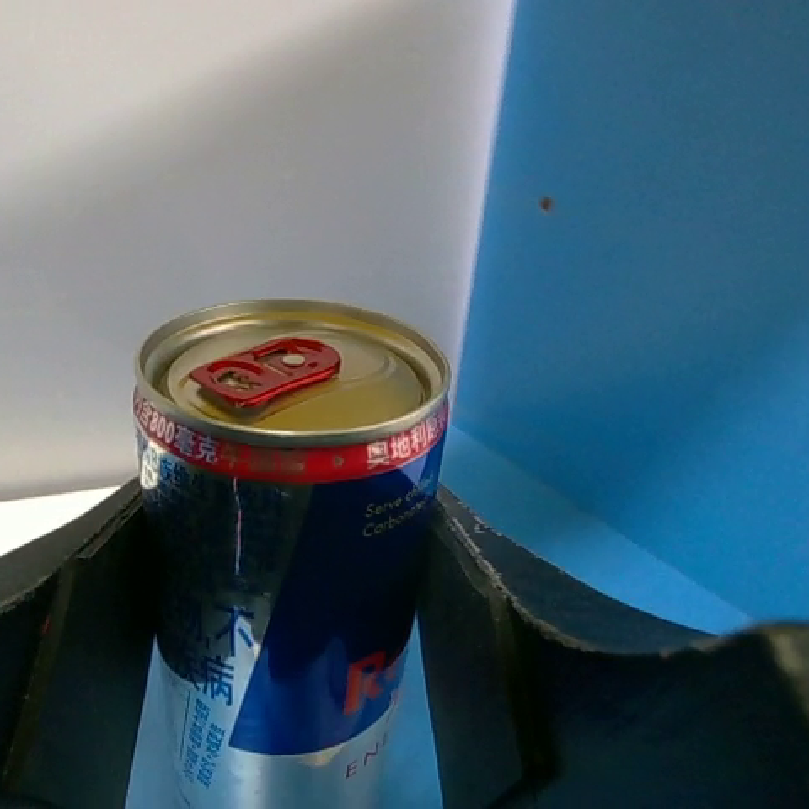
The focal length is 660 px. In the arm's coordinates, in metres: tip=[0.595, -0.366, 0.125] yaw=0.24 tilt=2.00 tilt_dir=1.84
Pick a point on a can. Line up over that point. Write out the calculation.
Can: pixel (289, 523)
Going straight down, the gripper lands at: (293, 487)
Offset right in the picture ≈ 0.000 m
Offset up in the picture ≈ -0.044 m
Picture right, in the arm's axes = (cos(yaw), sin(yaw)) = (cos(0.24), sin(0.24)) = (0.971, 0.238)
Picture up, in the arm's axes = (-sin(yaw), cos(yaw)) = (-0.238, 0.971)
Move = offset right × picture right + offset up × picture up = 0.000 × (0.971, 0.238) + (-0.044) × (-0.238, 0.971) = (0.010, -0.043) m
Target = tip + move = (0.595, -0.366) + (0.010, -0.043) = (0.605, -0.409) m
Distance to move = √(0.010² + (-0.043)²) = 0.044 m
Lined up already (within 0.02 m)? 0.044 ≥ 0.02, so no
